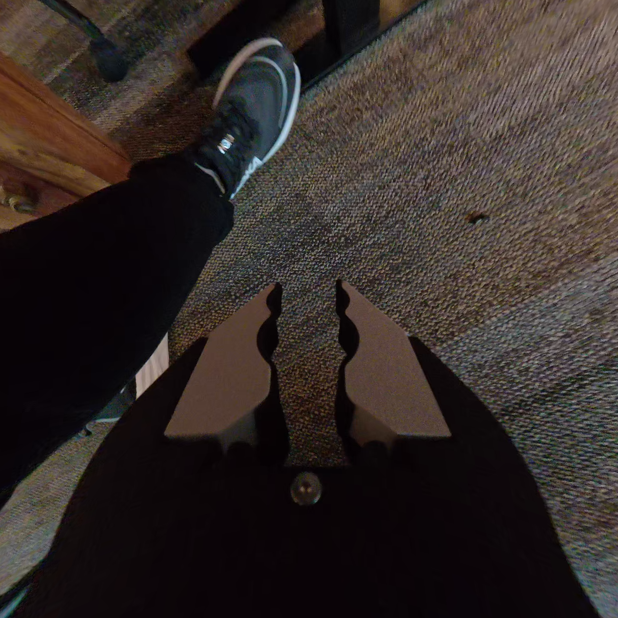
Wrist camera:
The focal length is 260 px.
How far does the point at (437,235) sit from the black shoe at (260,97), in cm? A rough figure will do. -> 36 cm
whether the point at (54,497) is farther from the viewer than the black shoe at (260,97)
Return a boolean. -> true
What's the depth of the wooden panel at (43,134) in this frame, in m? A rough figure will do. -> 0.38 m
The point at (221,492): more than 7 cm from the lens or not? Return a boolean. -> false
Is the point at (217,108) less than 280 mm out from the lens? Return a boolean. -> false
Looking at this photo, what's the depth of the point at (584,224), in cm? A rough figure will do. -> 38 cm
